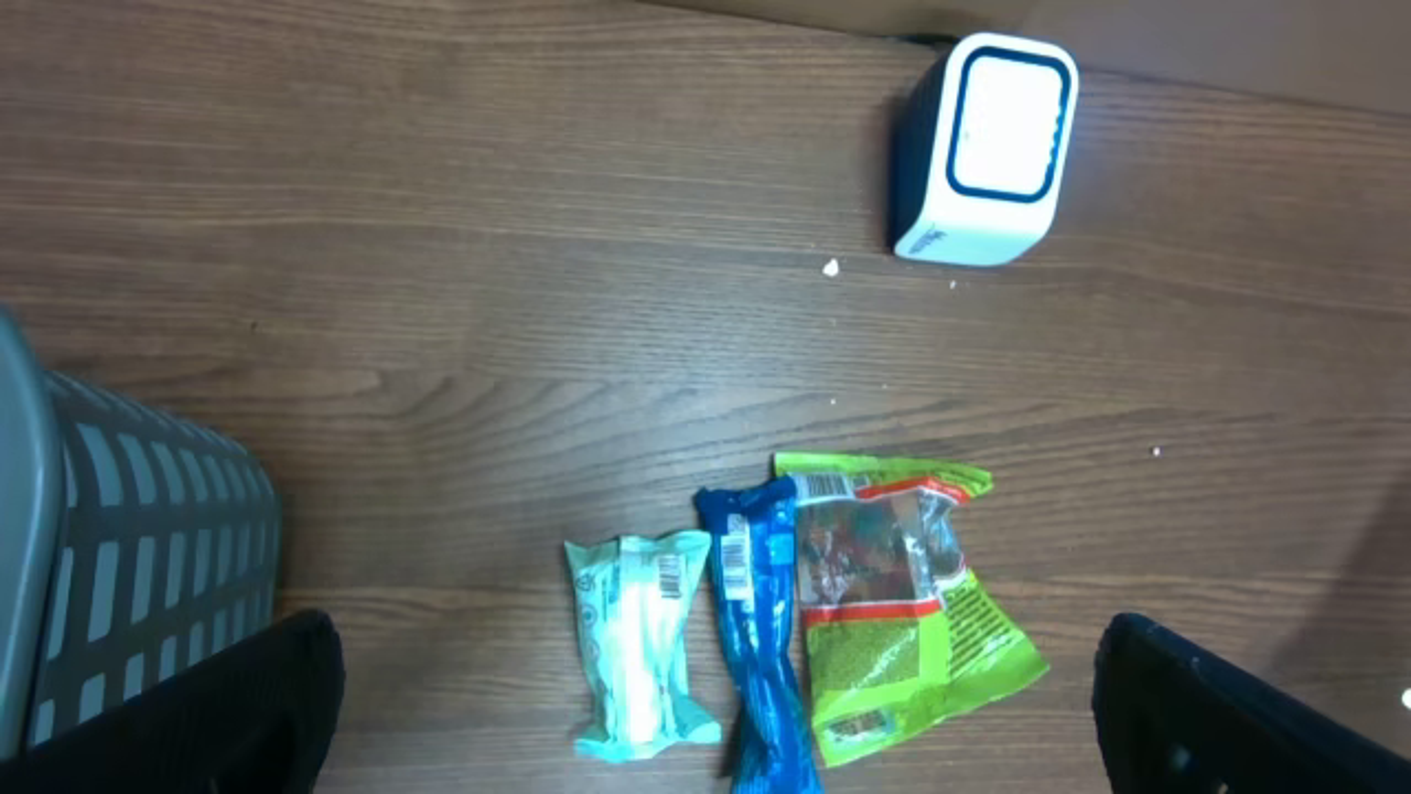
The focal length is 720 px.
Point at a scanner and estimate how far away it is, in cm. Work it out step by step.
Position in the image: (995, 144)
Endpoints: (892, 136), (1063, 165)
Apparent span = √((1063 - 892)² + (165 - 136)²) = 173 px
Physical span ≈ 11.0 cm
Depth = focal length × physical span / apparent span = 720 × 11.0 / 173 = 45.8 cm
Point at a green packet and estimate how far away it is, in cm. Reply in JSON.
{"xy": [896, 618], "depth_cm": 41.6}
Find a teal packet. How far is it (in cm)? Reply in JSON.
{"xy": [640, 660], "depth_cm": 39.0}
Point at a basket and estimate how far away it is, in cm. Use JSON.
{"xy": [133, 550], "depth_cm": 21.3}
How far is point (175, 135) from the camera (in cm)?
40.6
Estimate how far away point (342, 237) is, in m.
0.419
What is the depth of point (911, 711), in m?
0.421
